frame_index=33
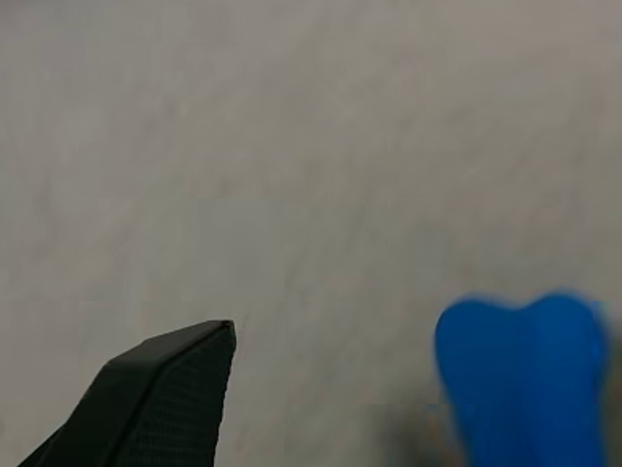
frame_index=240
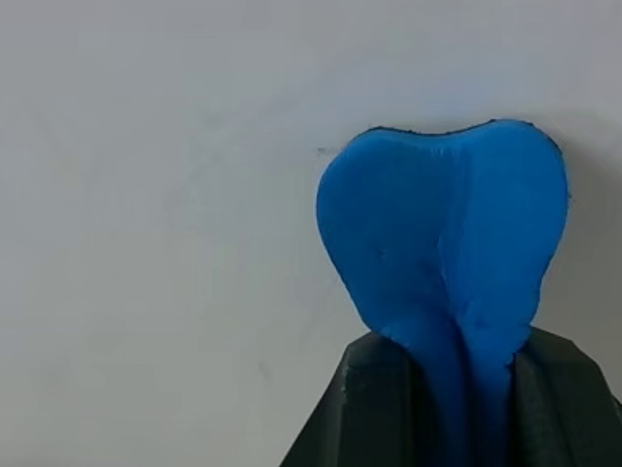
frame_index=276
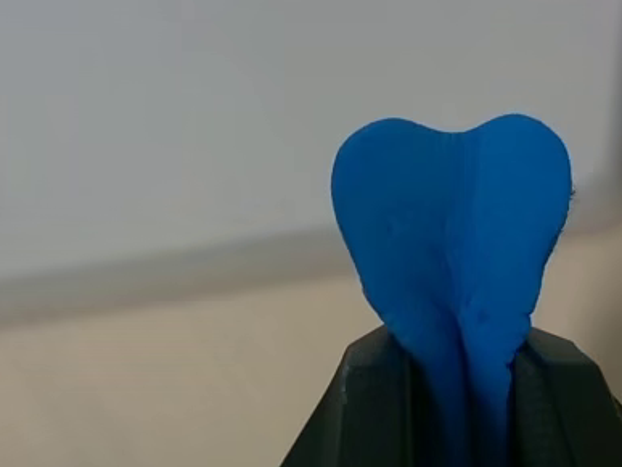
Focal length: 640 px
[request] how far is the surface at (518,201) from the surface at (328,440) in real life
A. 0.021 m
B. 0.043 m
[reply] B. 0.043 m
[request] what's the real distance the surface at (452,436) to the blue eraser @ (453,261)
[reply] 0.023 m
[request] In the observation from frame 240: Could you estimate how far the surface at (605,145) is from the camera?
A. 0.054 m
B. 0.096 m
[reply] B. 0.096 m
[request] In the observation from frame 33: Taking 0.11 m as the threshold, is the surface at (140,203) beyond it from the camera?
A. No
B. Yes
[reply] B. Yes
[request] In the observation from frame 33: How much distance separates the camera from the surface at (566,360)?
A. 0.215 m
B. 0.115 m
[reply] B. 0.115 m
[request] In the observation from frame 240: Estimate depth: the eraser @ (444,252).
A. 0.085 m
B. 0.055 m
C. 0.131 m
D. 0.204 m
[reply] A. 0.085 m
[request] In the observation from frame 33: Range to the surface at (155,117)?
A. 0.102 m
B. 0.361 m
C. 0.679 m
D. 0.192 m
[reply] D. 0.192 m
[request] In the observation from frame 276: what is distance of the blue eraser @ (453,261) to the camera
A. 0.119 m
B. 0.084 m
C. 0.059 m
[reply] B. 0.084 m
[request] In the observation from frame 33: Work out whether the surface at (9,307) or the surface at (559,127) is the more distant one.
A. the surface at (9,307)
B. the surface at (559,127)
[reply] A. the surface at (9,307)
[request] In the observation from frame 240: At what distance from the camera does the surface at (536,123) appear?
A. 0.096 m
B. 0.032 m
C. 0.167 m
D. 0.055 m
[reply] A. 0.096 m
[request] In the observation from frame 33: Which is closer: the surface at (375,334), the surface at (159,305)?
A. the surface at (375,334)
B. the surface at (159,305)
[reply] A. the surface at (375,334)
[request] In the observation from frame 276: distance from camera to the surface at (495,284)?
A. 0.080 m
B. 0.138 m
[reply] A. 0.080 m
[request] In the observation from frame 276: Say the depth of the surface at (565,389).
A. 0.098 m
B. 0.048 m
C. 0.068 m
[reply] C. 0.068 m
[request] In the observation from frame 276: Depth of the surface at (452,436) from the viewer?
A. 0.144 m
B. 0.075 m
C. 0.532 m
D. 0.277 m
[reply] B. 0.075 m
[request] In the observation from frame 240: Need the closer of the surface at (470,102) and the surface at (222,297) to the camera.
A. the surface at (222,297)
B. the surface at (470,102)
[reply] B. the surface at (470,102)
